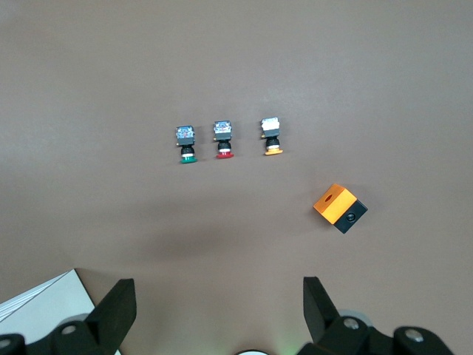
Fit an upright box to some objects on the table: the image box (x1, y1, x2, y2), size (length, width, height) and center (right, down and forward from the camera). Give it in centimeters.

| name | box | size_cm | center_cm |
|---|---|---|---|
| orange and black block | [313, 184, 367, 234] | [7.3, 7.3, 7.5] | [21.6, 6.1, 61.3] |
| orange and black block | [261, 117, 283, 155] | [7.8, 3.6, 2.7] | [7.6, -8.9, 62.2] |

